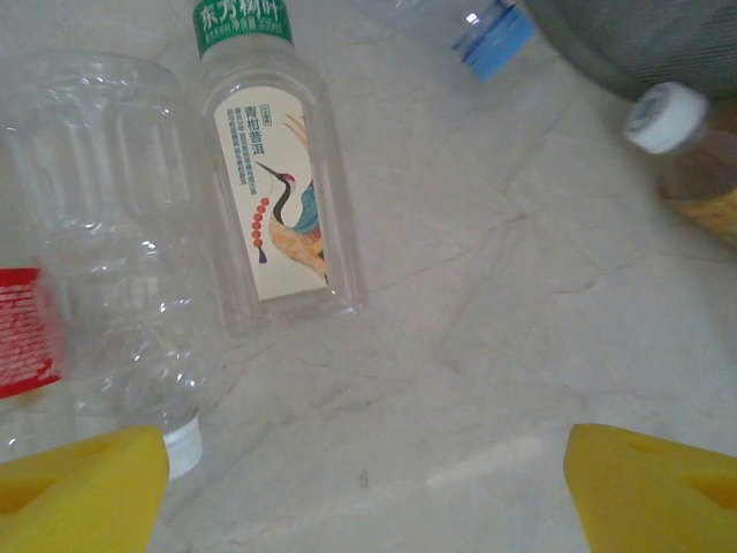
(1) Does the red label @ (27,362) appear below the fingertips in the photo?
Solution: no
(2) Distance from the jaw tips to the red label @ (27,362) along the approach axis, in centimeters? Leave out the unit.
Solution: 6.4
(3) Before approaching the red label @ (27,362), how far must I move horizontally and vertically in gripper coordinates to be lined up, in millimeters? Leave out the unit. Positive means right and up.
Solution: (-122, -26)
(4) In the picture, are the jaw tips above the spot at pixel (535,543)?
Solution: yes
